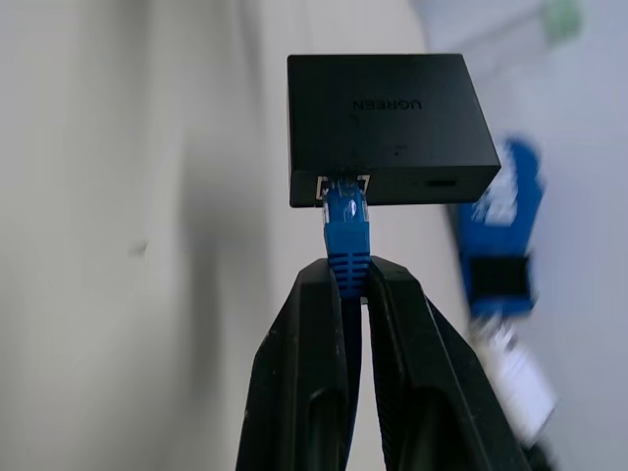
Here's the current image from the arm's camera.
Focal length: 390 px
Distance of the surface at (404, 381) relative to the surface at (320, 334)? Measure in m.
0.016
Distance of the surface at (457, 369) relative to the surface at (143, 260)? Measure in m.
0.111
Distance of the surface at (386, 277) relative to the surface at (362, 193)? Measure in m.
0.026
